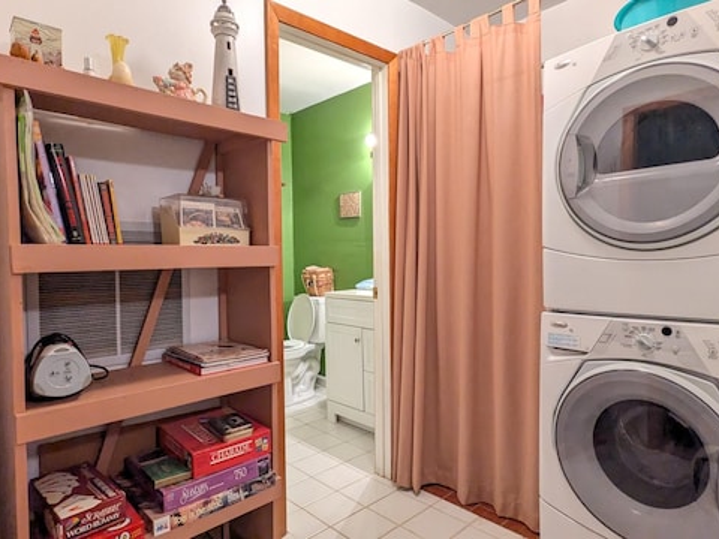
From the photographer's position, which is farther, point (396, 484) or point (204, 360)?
point (396, 484)

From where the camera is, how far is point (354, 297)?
278 centimetres

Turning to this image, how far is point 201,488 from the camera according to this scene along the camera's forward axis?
137cm

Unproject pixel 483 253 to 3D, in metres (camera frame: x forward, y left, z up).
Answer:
(1.96, -0.55, 0.07)

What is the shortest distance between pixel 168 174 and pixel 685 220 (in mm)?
1607

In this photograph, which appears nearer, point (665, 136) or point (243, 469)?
point (665, 136)

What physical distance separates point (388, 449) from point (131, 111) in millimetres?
1863

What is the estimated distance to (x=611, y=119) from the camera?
1.25 m

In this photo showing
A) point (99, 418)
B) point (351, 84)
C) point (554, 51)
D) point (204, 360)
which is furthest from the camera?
point (351, 84)

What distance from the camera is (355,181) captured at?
3.52 metres

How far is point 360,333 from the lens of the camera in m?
2.76

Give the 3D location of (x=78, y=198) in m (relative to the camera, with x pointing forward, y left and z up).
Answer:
(1.24, 0.76, 0.19)

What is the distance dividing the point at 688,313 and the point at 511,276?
0.75 meters

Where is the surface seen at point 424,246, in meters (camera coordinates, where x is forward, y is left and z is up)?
(2.08, -0.31, 0.11)

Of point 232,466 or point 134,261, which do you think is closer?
point 134,261

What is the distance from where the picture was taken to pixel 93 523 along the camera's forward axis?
1178 millimetres

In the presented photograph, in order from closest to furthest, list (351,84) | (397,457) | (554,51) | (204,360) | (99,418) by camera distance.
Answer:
(99,418)
(204,360)
(554,51)
(397,457)
(351,84)

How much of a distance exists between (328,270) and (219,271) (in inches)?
77.2

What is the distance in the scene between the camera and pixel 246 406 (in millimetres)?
1661

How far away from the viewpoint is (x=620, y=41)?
1.21 meters

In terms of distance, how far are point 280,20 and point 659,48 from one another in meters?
1.38

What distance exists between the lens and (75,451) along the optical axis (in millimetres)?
1436

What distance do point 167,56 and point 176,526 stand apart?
1.52m
